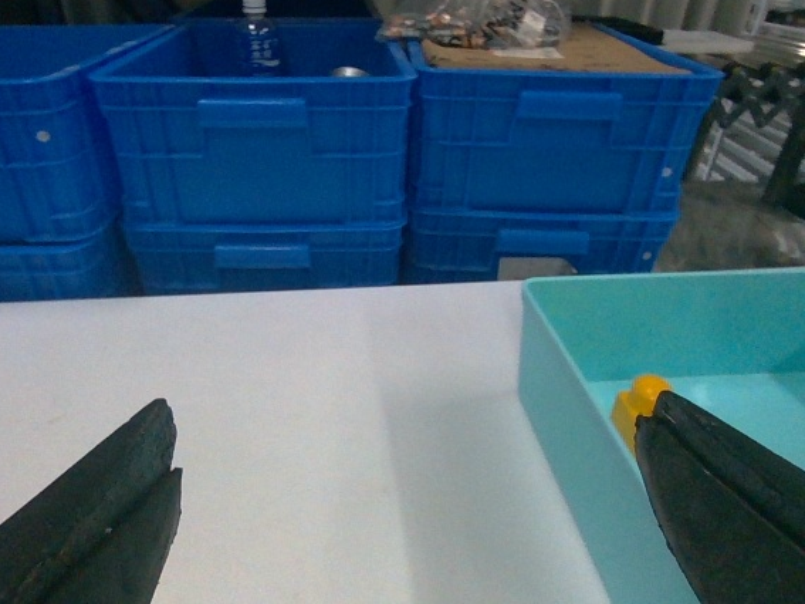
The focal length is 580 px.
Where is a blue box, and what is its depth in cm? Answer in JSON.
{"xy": [304, 145], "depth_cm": 57.9}
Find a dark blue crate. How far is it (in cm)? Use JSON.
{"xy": [507, 141], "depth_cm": 62.2}
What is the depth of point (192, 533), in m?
0.359
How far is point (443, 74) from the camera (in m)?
0.588
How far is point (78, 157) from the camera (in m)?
0.552
